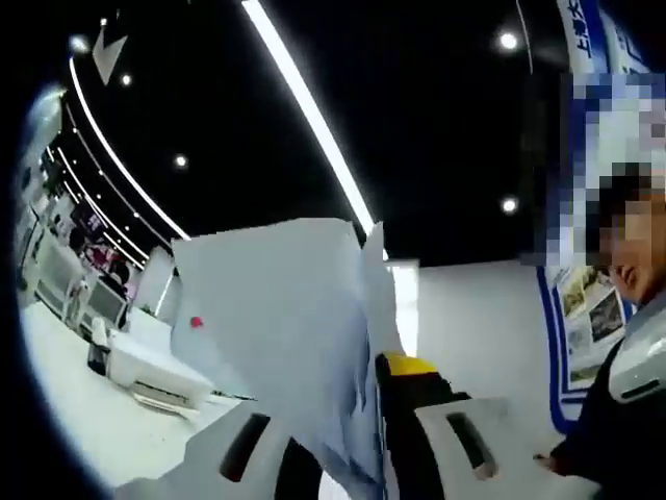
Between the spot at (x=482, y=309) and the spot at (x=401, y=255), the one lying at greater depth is the spot at (x=401, y=255).
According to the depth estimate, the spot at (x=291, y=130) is 1.97 m from the camera.
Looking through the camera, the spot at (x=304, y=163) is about 2.32 m away.
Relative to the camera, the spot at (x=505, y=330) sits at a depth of 2.00 m.
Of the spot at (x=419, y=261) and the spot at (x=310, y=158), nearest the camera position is the spot at (x=310, y=158).
